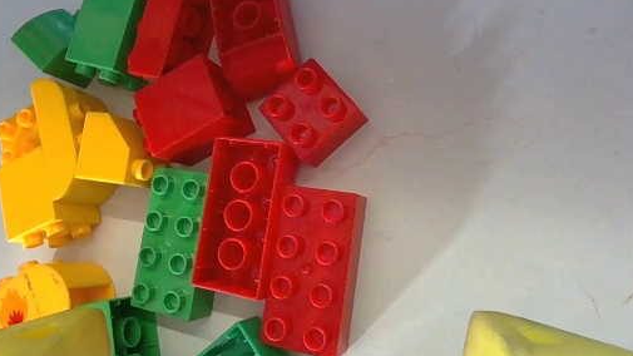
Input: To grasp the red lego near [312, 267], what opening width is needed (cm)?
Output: Approx. 3 cm.
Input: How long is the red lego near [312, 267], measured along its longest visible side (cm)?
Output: Approx. 6 cm.
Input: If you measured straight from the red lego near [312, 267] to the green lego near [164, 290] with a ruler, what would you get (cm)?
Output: Approx. 7 cm.
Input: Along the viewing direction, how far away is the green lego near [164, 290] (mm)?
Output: Approx. 212 mm.
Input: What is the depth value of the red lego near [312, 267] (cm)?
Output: Approx. 19 cm.
